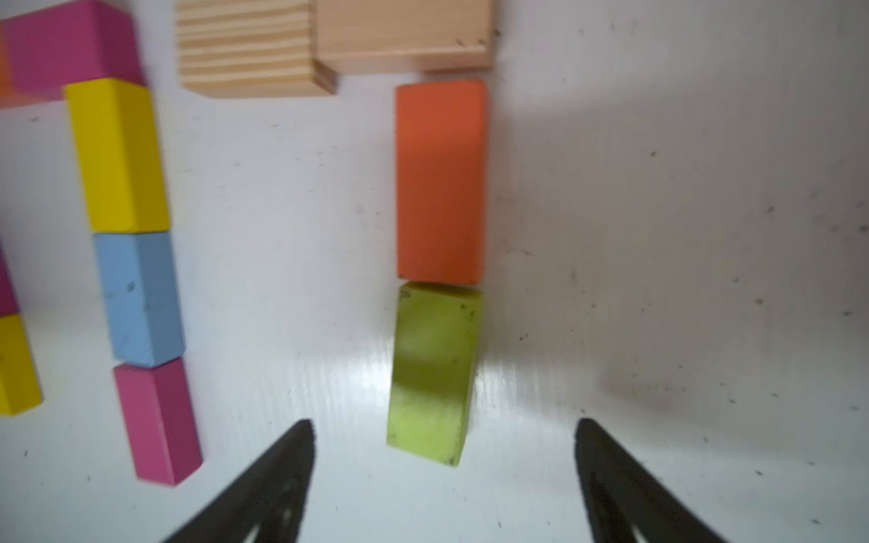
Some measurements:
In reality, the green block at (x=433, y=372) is 31 mm wide.
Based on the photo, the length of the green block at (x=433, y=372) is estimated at 64 mm.
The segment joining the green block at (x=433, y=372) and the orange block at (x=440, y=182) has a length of 65 mm.
